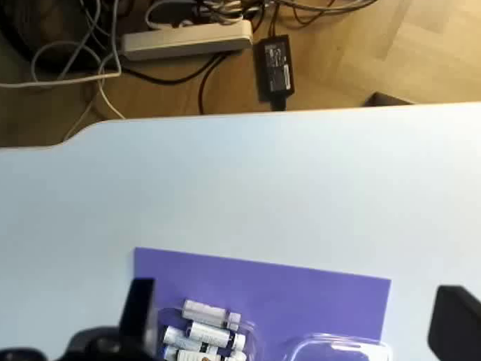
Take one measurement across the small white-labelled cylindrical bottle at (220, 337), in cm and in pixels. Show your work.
True span ≈ 7.9 cm
Endpoints: (187, 328), (245, 344)
Apparent span = √((245 - 187)² + (344 - 328)²) = 60 px
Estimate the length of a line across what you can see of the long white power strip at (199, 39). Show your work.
True span ≈ 35.1 cm
Endpoints: (121, 48), (252, 33)
Apparent span = √((252 - 121)² + (48 - 33)²) = 132 px
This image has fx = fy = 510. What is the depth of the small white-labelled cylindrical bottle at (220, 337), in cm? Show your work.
Distance from the camera = focal length · true span / apparent span = 510 · 7.9 / 60 = 67.2 cm
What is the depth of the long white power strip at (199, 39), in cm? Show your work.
Distance from the camera = focal length · true span / apparent span = 510 · 35.1 / 132 = 135.6 cm
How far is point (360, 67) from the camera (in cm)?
142.9
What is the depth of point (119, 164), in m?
0.641
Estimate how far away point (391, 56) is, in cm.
140.9
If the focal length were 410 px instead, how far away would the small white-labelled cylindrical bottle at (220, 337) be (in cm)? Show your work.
Distance from the camera = focal length · true span / apparent span = 410 · 7.9 / 60 = 54.0 cm
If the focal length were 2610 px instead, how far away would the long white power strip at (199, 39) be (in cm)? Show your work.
Distance from the camera = focal length · true span / apparent span = 2610 · 35.1 / 132 = 694.0 cm
